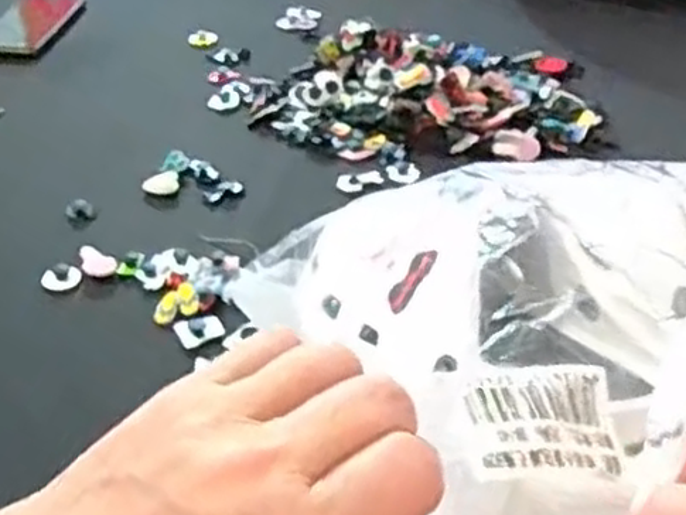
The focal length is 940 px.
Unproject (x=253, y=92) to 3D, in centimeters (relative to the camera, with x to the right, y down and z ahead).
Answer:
(-7.8, -14.2, 80.7)

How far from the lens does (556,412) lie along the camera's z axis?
0.306m

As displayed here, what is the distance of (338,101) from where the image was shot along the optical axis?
0.787 metres

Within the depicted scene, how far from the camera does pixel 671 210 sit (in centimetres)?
42.3

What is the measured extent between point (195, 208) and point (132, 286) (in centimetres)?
9.7

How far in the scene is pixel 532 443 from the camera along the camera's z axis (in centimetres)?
29.5

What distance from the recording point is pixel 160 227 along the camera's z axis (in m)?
0.653

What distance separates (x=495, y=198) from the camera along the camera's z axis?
16.81 inches

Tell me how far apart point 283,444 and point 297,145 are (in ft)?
1.799

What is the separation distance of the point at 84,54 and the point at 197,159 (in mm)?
269

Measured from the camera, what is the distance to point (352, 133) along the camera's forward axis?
75.0cm

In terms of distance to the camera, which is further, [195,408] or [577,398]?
[577,398]

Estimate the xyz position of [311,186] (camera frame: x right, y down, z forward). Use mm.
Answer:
(-24, -52, 695)

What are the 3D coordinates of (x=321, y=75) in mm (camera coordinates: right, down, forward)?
(-20, -160, 830)

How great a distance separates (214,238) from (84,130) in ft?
0.676

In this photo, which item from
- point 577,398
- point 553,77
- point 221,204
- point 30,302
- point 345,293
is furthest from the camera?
point 553,77

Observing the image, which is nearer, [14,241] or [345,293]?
[345,293]

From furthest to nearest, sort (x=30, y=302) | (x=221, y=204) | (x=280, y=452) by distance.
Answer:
(x=221, y=204), (x=30, y=302), (x=280, y=452)

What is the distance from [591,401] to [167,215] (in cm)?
41.1

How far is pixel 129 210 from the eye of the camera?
668 mm

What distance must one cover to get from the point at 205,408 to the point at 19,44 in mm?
770

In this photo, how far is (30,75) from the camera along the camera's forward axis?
0.876 meters
